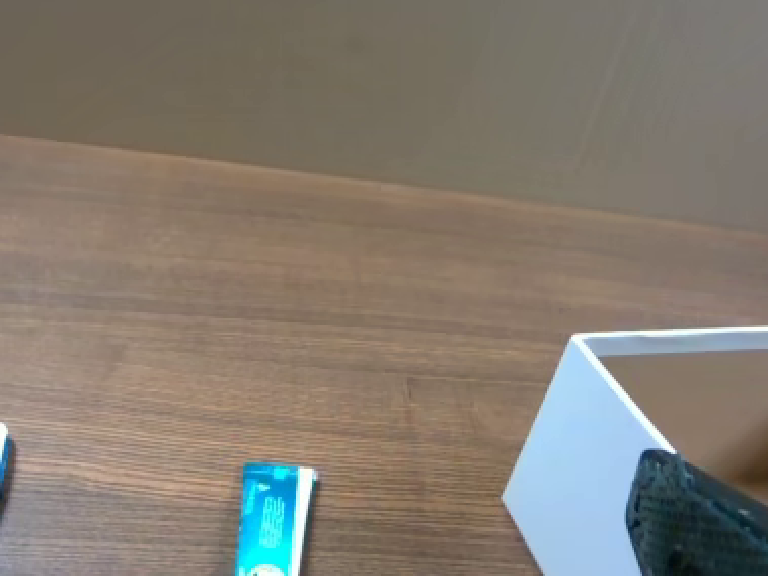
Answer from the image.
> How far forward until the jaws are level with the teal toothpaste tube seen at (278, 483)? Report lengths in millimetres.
roughly 147 mm
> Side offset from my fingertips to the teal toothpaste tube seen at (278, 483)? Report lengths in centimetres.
1.7 cm to the left
